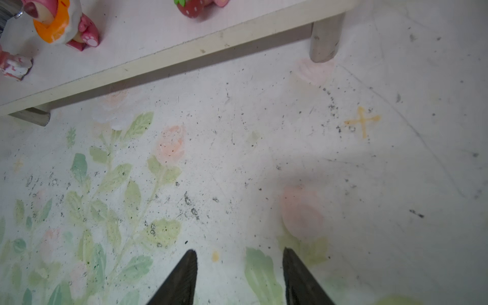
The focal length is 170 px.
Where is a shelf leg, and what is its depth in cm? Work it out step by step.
Position in the image: (328, 28)
Edge pixels: (312, 33), (339, 39)
Apparent size = √((339 - 312)² + (39 - 33)²) = 28 px
True size ≈ 2.4 cm
Distance = focal length · true size / apparent size = 170 · 2.4 / 28 = 14.6 cm
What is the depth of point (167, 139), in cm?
21.1
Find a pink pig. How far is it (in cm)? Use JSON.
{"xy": [41, 10], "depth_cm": 14.8}
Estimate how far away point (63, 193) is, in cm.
25.3
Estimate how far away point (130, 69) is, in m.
0.168
